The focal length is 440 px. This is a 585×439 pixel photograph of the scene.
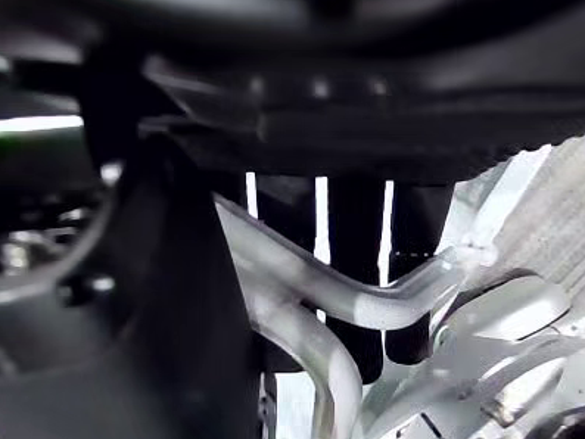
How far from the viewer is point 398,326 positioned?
91 mm

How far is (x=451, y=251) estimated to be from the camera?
4.23 inches

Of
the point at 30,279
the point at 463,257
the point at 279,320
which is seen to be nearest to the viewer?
the point at 30,279

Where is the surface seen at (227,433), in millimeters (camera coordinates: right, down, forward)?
(-9, 32, 66)

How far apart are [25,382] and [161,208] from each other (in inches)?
0.86

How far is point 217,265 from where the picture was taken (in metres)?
0.06

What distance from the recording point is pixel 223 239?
0.07 metres

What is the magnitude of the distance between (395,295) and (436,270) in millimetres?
15

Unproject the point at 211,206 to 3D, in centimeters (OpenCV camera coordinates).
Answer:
(-1.1, -0.2, 6.5)

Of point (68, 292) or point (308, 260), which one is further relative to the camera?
point (308, 260)

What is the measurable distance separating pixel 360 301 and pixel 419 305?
1.8cm

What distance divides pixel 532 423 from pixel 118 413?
0.15 m

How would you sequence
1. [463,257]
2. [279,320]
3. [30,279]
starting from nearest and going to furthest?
[30,279] → [279,320] → [463,257]

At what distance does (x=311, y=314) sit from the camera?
3.34 inches

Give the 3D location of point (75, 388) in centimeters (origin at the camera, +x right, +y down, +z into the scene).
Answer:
(-2.2, 1.8, 5.0)

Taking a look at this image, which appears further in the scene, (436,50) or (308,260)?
(308,260)

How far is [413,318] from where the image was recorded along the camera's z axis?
9.5cm

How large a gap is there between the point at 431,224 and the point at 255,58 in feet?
0.22

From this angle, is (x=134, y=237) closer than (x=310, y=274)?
Yes

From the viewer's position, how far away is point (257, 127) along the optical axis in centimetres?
5.7

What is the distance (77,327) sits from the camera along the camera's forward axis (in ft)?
0.15

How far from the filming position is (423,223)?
10.0 cm

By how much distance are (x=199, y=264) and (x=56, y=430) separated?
24 millimetres
